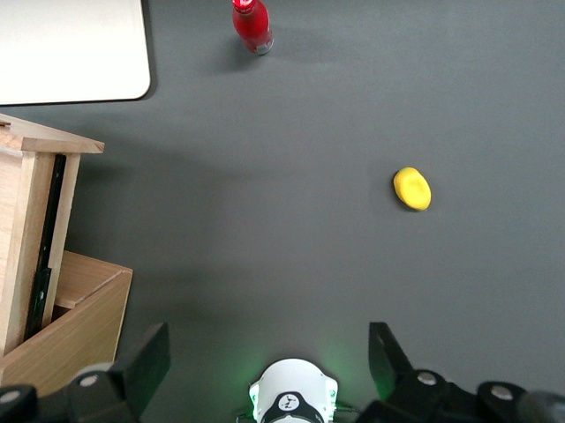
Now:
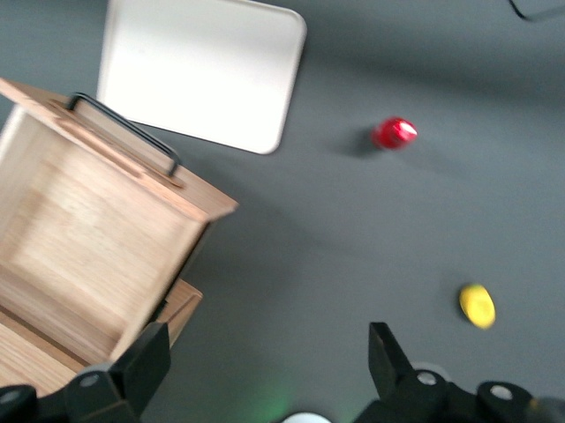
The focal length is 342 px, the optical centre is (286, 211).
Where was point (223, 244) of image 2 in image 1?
[135, 209]
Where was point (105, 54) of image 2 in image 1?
out of view
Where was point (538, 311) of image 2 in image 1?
[475, 175]
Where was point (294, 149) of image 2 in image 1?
[171, 83]
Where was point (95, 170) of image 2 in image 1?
out of view
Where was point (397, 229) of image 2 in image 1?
[306, 135]
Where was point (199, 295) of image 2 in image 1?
[129, 272]
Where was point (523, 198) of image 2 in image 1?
[421, 61]
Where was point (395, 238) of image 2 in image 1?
[307, 145]
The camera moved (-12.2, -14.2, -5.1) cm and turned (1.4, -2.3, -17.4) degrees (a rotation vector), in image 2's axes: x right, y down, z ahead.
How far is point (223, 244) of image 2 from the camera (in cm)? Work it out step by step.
Match in image 1: (135, 209)
Lens distortion: small
With the camera's turn undone = (135, 209) rotated by (-1.4, 2.3, 17.4) degrees = (157, 175)
Disparity in y = 175 - 244 = -69 px
Pixels from centre = 175 - 211 = -36 px
Depth = (focal length × move down - pixels from centre × move ahead) / disparity = (342 × (-14.2) - (-36) × (-5.1)) / (-69) = (-4856.4 - 183.6) / (-69) = -5040 / (-69) = 73.0 cm
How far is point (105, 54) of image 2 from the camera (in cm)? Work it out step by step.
Match in image 1: out of view, so can't triangulate
Depth by eye ≈ 68.1 cm
